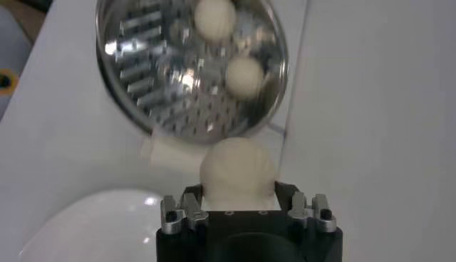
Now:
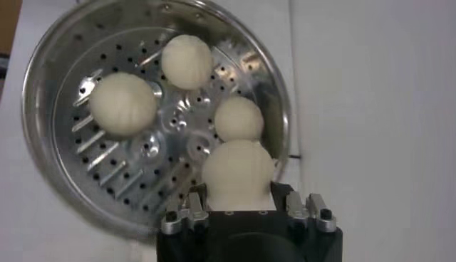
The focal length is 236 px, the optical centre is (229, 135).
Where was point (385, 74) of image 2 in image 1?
[369, 74]
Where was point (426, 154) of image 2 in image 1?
[383, 139]
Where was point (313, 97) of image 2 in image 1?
[308, 85]
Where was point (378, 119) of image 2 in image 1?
[355, 109]
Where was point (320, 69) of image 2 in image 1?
[319, 63]
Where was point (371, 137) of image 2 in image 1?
[346, 122]
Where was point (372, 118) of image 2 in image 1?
[351, 108]
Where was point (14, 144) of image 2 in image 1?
[52, 52]
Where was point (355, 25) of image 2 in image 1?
[356, 30]
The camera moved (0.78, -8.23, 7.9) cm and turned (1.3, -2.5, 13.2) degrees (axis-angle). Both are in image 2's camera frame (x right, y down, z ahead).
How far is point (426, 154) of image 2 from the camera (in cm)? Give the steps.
Same point in image 1: (383, 139)
Lens distortion: small
Without the rotation = (383, 139) rotated by (-1.3, 2.5, -13.2) degrees = (395, 107)
Disparity in y = 107 − 154 = -47 px
Pixels from centre = 107 − 135 = -28 px
Depth = (focal length × move down − pixels from centre × move ahead) / disparity = (236 × (-8.23) − (-28) × 7.9) / (-47) = (-1942.28 − (-221.2)) / (-47) = -1721.08 / (-47) = 36.6 cm
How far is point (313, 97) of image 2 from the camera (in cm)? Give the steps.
Same point in image 1: (308, 85)
Lens distortion: small
Without the rotation = (308, 85) rotated by (-1.3, 2.5, -13.2) degrees = (306, 72)
Disparity in y = 72 − 97 = -25 px
Pixels from centre = 72 − 135 = -63 px
Depth = (focal length × move down − pixels from centre × move ahead) / disparity = (236 × (-8.23) − (-63) × 7.9) / (-25) = (-1942.28 − (-497.7)) / (-25) = -1444.58 / (-25) = 57.8 cm
